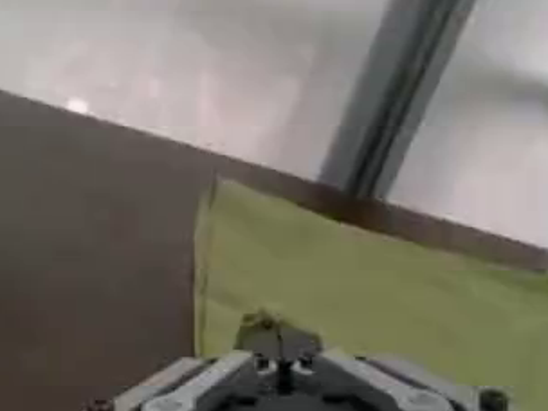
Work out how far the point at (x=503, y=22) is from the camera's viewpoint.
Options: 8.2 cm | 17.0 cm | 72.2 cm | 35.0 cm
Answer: 72.2 cm
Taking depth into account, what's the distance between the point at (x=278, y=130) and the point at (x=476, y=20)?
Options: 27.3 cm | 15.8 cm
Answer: 27.3 cm
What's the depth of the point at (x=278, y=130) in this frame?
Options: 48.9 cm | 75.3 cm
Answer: 75.3 cm
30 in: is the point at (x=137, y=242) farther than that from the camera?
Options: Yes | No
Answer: No
